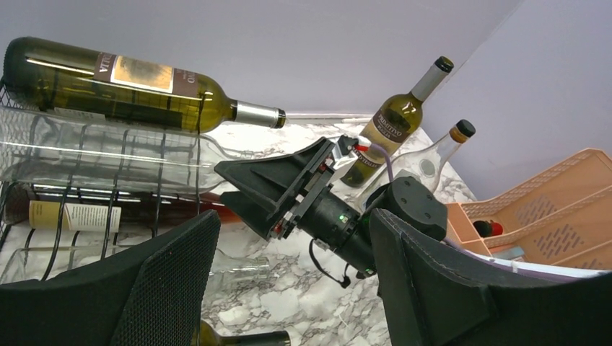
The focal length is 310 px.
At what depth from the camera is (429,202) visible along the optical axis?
309 mm

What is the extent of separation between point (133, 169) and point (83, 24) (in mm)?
217

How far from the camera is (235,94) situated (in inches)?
23.73

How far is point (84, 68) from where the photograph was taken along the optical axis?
315 millimetres

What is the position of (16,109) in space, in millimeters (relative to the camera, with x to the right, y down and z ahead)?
(-273, -63, 289)

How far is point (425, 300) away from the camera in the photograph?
86mm

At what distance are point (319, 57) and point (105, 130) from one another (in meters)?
0.411

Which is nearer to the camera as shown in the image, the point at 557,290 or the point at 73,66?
the point at 557,290

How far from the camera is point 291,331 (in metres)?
0.422

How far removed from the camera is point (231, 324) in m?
0.394

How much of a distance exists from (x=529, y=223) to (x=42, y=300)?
87.3cm

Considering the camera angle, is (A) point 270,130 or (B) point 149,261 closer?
(B) point 149,261

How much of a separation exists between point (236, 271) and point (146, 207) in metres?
0.132

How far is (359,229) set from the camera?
0.346 metres

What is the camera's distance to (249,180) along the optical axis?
31.5 centimetres

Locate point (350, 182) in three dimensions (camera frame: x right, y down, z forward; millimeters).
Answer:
(85, 12, 644)

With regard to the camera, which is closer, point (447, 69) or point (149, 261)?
point (149, 261)
